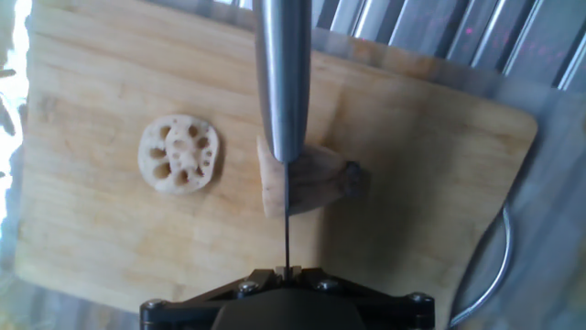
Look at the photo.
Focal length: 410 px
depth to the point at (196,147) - 283mm
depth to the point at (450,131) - 273mm
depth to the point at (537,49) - 272mm
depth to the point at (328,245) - 304mm
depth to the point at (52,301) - 360mm
